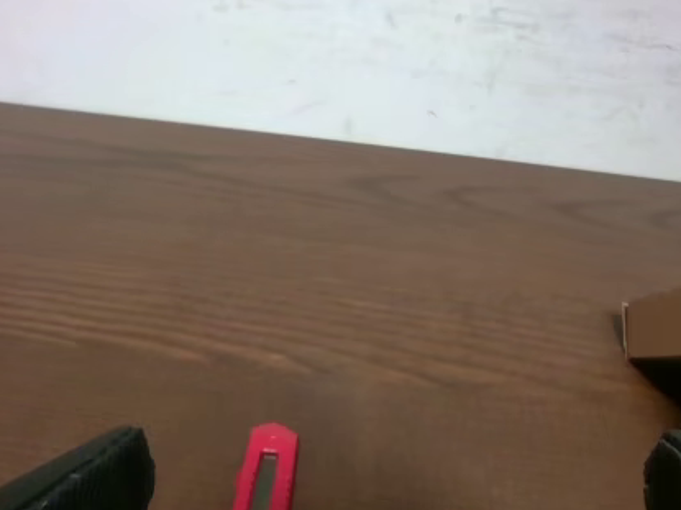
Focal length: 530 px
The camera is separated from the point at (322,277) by 392 mm.
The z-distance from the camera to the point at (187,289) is 375 mm.
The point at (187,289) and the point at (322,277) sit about 92 mm from each other.
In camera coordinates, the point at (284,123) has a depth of 591 mm.
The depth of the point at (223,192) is 490 mm.
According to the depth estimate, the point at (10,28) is 585 mm from the camera.
